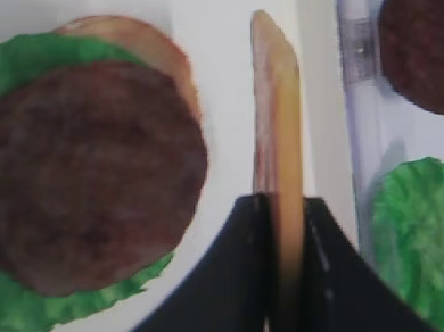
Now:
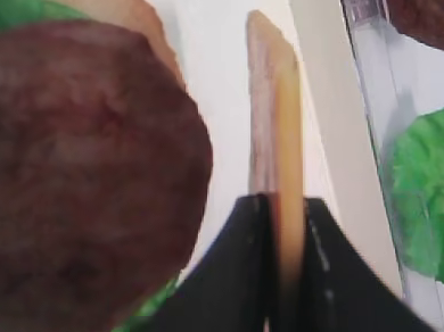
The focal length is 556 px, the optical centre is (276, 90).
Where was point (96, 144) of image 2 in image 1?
[124, 150]
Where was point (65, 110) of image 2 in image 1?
[106, 123]
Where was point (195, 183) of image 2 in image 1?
[191, 188]
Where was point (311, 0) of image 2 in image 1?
[316, 56]
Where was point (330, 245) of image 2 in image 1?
on the gripper
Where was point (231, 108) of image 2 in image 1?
[238, 134]
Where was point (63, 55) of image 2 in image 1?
[111, 85]
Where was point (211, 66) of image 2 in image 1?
[226, 99]
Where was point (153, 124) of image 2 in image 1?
[166, 141]
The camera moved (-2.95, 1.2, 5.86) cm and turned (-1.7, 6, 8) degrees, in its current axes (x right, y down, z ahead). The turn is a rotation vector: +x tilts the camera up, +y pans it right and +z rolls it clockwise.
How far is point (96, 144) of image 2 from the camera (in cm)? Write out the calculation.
In image 1: (124, 150)
Lens distortion: small
Without the rotation = (124, 150) rotated by (1.7, -6, -8) degrees = (69, 160)
Parallax in x = 69 - 96 = -27 px
Pixels from centre = 69 - 276 = -207 px
Depth = (focal length · move right - pixels from centre · move ahead) / parallax = (556 · (-2.95) - (-207) · 5.86) / (-27) = (-1640.2 - (-1213.02)) / (-27) = -427.18 / (-27) = 15.8 cm
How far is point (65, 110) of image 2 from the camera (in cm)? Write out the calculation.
In image 1: (106, 123)
Lens distortion: small
Without the rotation = (106, 123) rotated by (1.7, -6, -8) degrees = (46, 136)
Parallax in y = 136 - 110 = 26 px
Pixels from centre = 136 - 90 = 46 px
Depth = (focal length · move down - pixels from centre · move ahead) / parallax = (556 · 1.2 - 46 · 5.86) / 26 = (667.2 - 269.56) / 26 = 397.64 / 26 = 15.3 cm
